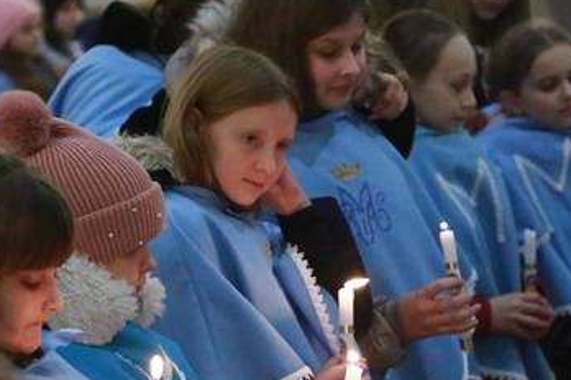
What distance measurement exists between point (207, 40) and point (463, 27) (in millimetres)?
1579

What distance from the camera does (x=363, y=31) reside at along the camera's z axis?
11.7 feet

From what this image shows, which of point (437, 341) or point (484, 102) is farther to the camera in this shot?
point (484, 102)

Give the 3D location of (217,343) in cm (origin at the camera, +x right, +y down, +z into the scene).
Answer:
(-11, 26, 291)

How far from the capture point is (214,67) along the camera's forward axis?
307 cm

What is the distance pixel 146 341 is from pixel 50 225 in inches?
17.1

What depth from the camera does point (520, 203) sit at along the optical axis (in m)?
4.35

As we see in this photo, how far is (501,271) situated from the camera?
417cm

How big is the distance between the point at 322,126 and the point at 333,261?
17.8 inches

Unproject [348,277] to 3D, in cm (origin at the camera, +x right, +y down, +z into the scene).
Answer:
(12, 16, 324)

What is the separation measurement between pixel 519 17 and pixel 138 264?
260 cm

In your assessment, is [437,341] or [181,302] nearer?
[181,302]

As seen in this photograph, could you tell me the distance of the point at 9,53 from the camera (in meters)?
8.91

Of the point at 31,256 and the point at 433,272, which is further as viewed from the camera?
the point at 433,272

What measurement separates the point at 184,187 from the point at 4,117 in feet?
1.67

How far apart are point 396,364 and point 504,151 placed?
3.85 ft

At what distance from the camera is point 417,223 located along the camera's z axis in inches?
143

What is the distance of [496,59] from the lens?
15.2 feet

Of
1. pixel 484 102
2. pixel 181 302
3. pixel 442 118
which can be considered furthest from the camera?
pixel 484 102

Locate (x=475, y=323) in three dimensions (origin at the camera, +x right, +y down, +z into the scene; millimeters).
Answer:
(372, 263, 3414)

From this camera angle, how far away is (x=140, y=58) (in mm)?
4015

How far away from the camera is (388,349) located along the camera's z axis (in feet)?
10.9

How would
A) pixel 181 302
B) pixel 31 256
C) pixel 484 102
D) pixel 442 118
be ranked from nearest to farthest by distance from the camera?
pixel 31 256, pixel 181 302, pixel 442 118, pixel 484 102
